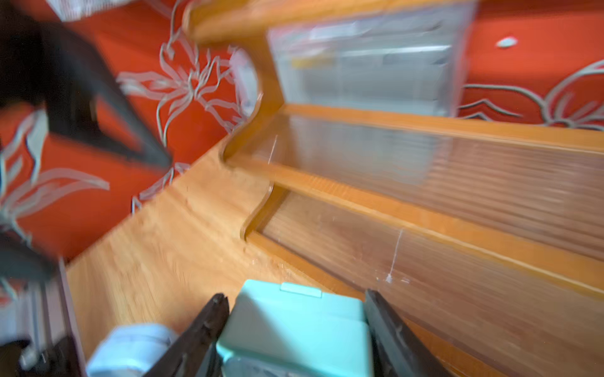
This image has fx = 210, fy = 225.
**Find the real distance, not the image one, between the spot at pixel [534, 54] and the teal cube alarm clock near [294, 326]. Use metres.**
Somewhere around 0.541 metres.

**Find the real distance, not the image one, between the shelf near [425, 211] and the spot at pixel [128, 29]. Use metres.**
Somewhere around 0.663 metres.

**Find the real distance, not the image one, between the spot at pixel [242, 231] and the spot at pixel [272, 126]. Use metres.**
Somewhere around 0.171 metres.

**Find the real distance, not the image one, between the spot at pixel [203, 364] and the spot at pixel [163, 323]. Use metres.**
Somewhere around 0.339 metres.

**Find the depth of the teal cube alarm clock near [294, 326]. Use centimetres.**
8.4 centimetres or so.

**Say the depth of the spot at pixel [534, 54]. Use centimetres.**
The spot at pixel [534, 54] sits about 35.0 centimetres away.

